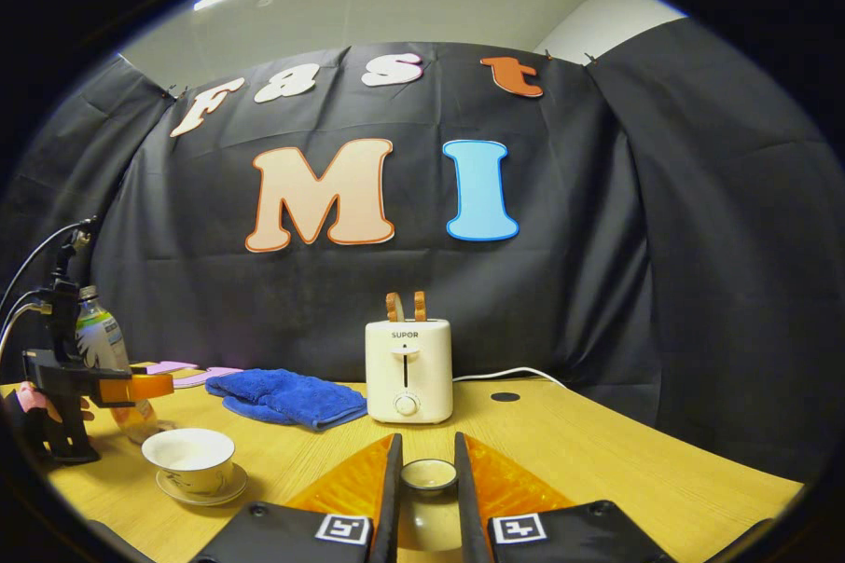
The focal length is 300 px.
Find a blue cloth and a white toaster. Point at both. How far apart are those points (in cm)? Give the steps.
Blue cloth: pixel (279, 396), depth ≈ 45.3 cm
White toaster: pixel (408, 345), depth ≈ 42.4 cm
Gap in the image plane ≈ 25.7 cm
Depth gap = 45.3 - 42.4 = 2.9 cm
Straight-line distance = √(gap in the image plane² + depth gap²) = √(25.7² + 2.9²) = 25.9 cm
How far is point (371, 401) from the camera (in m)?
0.45
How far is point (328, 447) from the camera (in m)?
0.35
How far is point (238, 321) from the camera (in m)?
0.72
